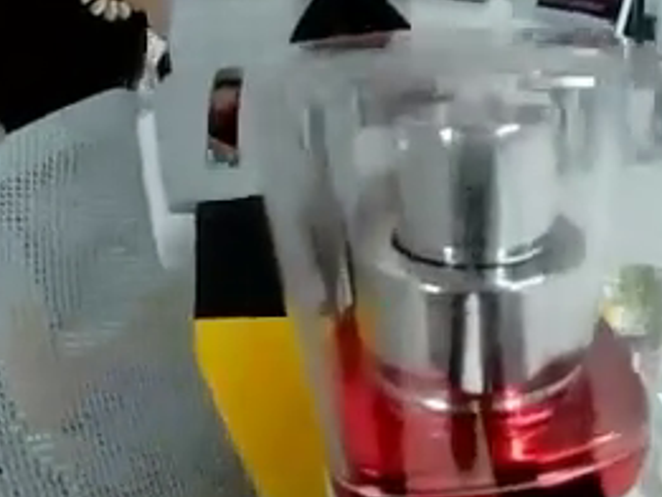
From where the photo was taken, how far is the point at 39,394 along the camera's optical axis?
181mm

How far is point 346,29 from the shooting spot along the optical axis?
0.128 meters

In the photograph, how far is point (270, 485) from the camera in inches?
3.05

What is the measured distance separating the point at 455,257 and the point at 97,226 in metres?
0.218

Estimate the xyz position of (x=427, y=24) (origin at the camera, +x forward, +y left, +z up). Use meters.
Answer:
(0.122, -0.020, 0.055)

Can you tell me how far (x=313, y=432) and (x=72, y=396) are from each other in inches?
6.22

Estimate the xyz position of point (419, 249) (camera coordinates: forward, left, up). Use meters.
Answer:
(0.049, -0.008, 0.000)

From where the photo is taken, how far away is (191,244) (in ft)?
0.319

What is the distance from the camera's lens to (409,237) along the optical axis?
49mm

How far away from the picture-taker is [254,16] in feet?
0.367

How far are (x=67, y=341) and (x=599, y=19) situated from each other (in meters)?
0.581

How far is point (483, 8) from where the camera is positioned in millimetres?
126

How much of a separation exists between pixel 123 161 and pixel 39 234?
6.1cm

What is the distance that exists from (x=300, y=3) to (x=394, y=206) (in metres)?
0.086

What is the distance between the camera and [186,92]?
102 millimetres

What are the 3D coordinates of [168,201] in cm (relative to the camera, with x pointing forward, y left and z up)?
(9.5, 3.0, 0.9)

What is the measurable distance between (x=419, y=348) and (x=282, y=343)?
32 millimetres

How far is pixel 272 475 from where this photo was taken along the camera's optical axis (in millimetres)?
77
